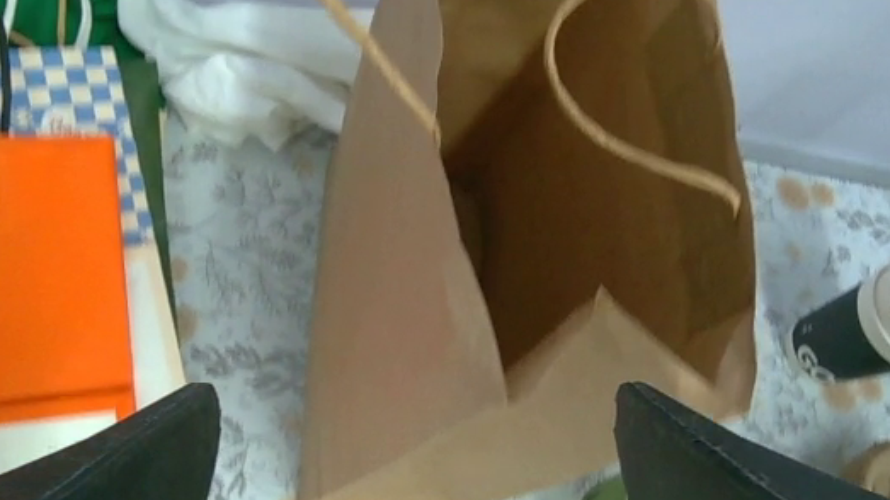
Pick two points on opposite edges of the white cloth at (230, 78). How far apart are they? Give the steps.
Physical size ≈ 10.8 cm
Endpoints: (221, 142), (242, 3)
Size in the image = √((242 − 221)² + (142 − 3)²) = 141 px
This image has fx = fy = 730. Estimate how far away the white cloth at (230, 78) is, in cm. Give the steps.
Distance = focal length × physical size ÷ size in the image = 730 × 10.8 ÷ 141 = 55.9 cm
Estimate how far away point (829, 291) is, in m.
0.702
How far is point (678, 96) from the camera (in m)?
0.320
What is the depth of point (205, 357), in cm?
50.0
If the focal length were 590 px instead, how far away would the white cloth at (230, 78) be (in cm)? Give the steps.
Distance = focal length × physical size ÷ size in the image = 590 × 10.8 ÷ 141 = 45.2 cm
